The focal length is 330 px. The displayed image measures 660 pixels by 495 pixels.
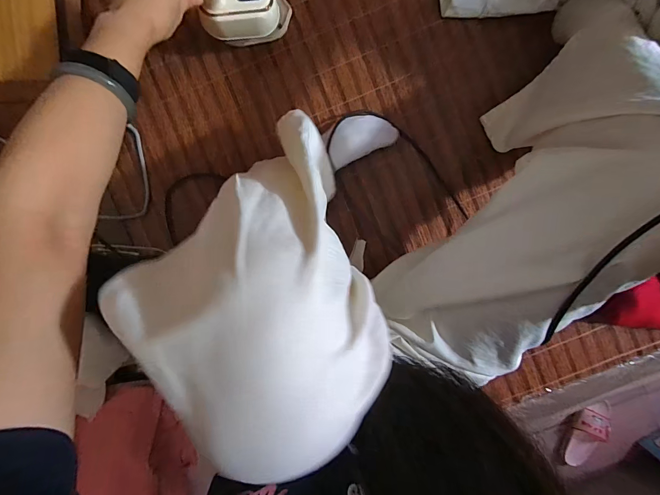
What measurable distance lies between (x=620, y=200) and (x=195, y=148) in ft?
1.957

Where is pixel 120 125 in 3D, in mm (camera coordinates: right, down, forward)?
(-200, -117, 314)

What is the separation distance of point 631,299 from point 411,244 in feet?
1.168

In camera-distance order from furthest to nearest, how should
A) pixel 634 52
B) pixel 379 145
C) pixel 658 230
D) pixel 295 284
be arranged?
pixel 379 145
pixel 634 52
pixel 658 230
pixel 295 284

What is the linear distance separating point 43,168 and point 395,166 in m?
0.493

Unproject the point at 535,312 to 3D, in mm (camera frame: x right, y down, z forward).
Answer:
(210, 66, 338)

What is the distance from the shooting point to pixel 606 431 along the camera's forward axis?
2.958 ft

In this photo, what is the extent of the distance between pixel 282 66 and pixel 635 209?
0.537 meters

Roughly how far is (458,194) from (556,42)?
0.975ft

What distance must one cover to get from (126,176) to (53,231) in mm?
388

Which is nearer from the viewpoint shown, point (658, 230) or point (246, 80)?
point (658, 230)

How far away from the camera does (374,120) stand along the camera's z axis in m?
0.544

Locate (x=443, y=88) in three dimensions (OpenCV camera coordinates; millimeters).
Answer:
(203, -286, 592)

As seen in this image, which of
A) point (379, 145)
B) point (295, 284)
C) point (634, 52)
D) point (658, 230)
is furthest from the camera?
point (379, 145)

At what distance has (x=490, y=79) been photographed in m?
0.583

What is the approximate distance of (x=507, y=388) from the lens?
23.64 inches

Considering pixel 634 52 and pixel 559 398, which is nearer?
pixel 634 52

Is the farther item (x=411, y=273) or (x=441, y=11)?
(x=441, y=11)

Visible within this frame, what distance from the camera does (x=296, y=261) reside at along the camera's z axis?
0.187m

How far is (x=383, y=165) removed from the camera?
60.0cm

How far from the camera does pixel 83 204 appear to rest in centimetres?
27.7

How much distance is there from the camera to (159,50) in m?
0.572

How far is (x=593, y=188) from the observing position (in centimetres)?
30.7
